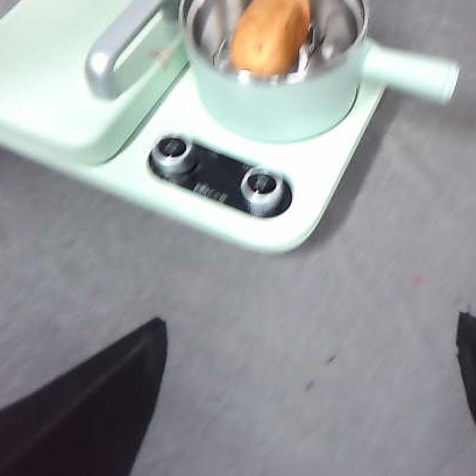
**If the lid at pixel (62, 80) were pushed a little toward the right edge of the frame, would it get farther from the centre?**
No.

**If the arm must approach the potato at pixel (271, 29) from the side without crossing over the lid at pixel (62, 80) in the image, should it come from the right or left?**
Right.

